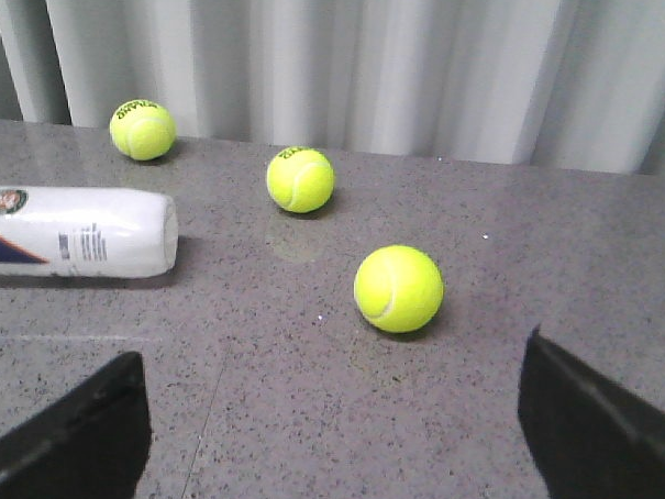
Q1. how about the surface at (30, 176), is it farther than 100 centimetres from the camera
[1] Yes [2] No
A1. 2

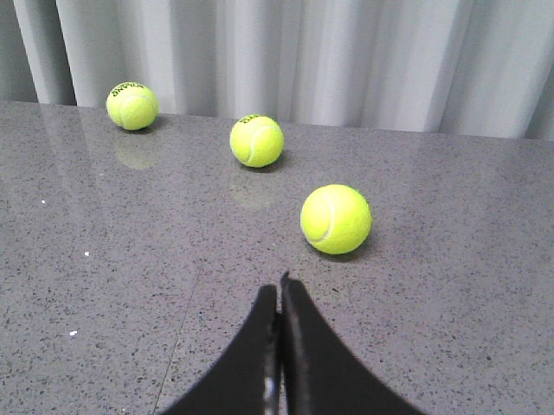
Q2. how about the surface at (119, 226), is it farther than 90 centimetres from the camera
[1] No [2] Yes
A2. 1

